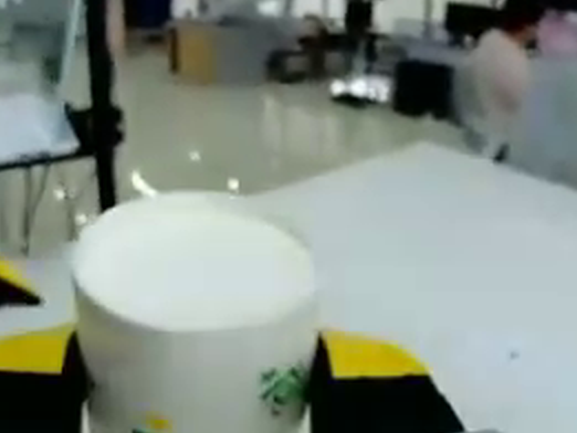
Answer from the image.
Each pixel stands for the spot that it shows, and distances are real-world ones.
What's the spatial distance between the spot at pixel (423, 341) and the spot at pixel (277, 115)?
4079mm
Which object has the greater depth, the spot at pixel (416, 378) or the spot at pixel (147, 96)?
the spot at pixel (147, 96)
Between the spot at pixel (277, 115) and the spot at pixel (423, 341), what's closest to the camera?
the spot at pixel (423, 341)
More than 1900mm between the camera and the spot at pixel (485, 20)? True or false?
true
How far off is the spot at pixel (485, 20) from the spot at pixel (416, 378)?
5202mm
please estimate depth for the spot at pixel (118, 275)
89mm
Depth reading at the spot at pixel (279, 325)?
88mm
